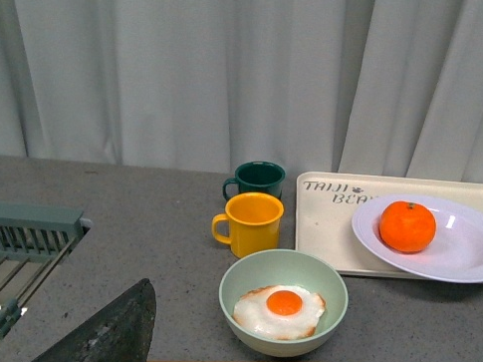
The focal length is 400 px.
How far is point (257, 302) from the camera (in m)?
0.439
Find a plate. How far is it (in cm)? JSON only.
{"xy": [471, 249], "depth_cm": 58.4}
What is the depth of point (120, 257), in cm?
53.5
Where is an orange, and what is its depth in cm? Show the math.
Position in the image: (406, 224)
Opposite edges: (380, 218), (433, 235)
Span in the image = sqrt((433 - 380)^2 + (235 - 218)^2) = 56 px
True span ≈ 7.4 cm
Distance = focal length * true span / span in the image = 400 * 7.4 / 56 = 52.9 cm
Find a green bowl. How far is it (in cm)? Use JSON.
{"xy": [278, 265], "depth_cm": 46.8}
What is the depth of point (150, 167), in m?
0.761
